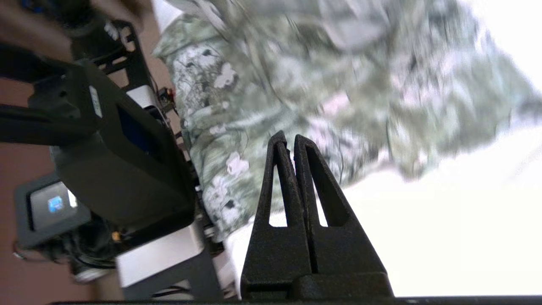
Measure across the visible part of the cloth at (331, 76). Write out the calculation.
Actual size ≈ 47.3 cm
Opposite edges: (182, 124), (483, 28)
Apparent size = √((483 − 182)² + (124 − 28)²) = 316 px
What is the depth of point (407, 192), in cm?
33.4
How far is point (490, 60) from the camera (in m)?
0.308
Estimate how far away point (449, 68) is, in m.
0.331
